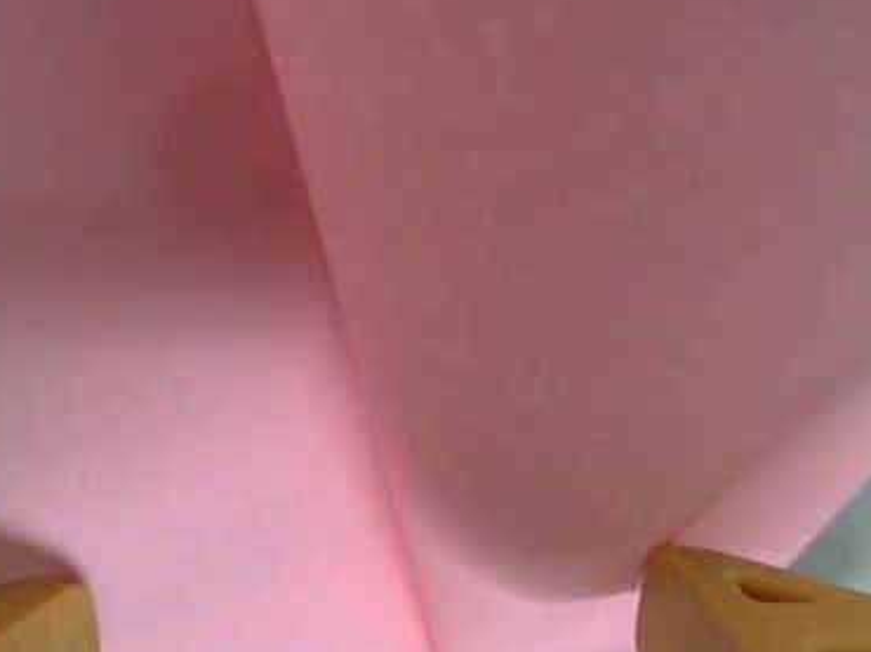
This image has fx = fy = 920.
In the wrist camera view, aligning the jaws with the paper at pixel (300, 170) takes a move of 0.4 cm left and 4.6 cm up.
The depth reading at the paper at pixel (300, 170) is 7.3 cm.
